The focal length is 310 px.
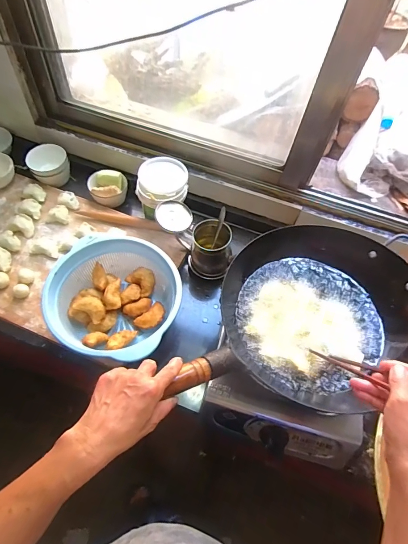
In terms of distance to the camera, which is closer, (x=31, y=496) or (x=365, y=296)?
(x=31, y=496)

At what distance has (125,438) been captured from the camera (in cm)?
32.4

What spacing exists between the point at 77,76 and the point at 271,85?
56.5 centimetres

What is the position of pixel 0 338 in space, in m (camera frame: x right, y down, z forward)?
(-0.776, 0.256, 1.156)

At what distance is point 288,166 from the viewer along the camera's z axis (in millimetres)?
810

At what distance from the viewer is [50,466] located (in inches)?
11.77

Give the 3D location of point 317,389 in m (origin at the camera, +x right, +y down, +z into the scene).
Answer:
(0.191, 0.200, 0.520)

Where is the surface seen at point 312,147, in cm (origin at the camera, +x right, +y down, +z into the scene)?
(24.5, -27.8, 75.1)

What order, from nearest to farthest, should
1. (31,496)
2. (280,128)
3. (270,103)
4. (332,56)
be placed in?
(31,496), (332,56), (280,128), (270,103)

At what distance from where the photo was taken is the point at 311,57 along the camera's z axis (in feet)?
2.89

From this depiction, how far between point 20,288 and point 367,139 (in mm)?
963

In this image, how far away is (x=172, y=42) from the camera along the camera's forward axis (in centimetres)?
111.8

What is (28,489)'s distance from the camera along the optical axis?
292mm

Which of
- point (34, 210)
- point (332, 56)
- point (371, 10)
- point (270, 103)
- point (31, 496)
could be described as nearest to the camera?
point (31, 496)

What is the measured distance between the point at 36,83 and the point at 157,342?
2.626 ft

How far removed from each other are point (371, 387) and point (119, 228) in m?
0.69

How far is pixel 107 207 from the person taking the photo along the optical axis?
916mm

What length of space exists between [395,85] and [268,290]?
77.7 cm

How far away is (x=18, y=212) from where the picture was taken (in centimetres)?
85.0

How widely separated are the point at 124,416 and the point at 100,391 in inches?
1.75

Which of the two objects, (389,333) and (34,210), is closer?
(389,333)

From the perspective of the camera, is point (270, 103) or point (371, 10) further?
point (270, 103)

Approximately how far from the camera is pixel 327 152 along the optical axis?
993 mm
